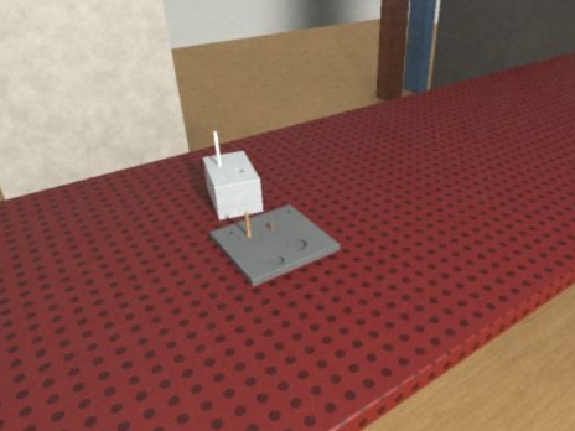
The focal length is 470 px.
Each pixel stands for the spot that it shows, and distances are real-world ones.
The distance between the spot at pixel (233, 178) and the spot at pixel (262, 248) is 126 millimeters.
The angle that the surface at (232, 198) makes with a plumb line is 0 deg.
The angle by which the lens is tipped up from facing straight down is 58 deg.
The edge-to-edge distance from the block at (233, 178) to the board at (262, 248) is 20 millimeters.
